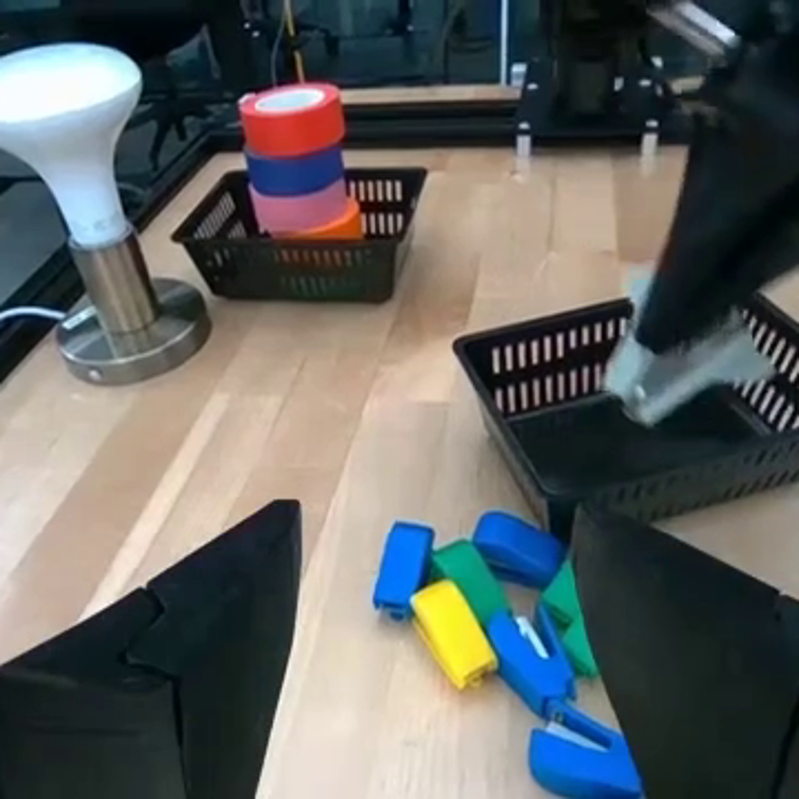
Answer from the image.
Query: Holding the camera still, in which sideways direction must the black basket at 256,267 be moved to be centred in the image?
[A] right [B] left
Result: A
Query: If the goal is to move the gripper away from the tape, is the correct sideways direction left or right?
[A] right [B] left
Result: A
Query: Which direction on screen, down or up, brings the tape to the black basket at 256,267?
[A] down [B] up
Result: A
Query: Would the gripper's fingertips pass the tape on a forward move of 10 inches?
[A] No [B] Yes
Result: A
